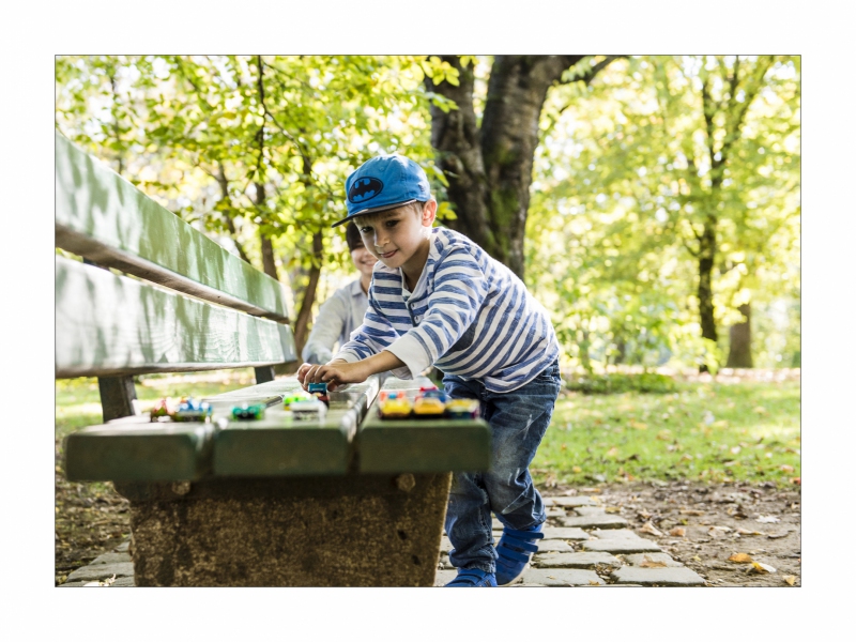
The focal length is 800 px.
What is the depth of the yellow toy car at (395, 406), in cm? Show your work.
Endpoints: (378, 406), (412, 406)
Physical size ≈ 6.7 cm
Size in the image = 412 - 378 = 34 px
Distance = focal length × physical size / size in the image = 800 × 6.7 / 34 = 157.6 cm
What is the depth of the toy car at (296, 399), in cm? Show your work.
Endpoints: (284, 407), (310, 394)
Physical size ≈ 6.4 cm
Size in the image = √((310 - 284)² + (407 - 394)²) = 29 px
Distance = focal length × physical size / size in the image = 800 × 6.4 / 29 = 176.6 cm
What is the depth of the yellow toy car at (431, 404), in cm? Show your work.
Endpoints: (412, 407), (445, 407)
Physical size ≈ 6.4 cm
Size in the image = 445 - 412 = 33 px
Distance = focal length × physical size / size in the image = 800 × 6.4 / 33 = 155.2 cm
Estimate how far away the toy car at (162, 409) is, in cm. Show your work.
Endpoints: (150, 410), (176, 410)
Physical size ≈ 5.6 cm
Size in the image = 176 - 150 = 26 px
Distance = focal length × physical size / size in the image = 800 × 5.6 / 26 = 172.3 cm
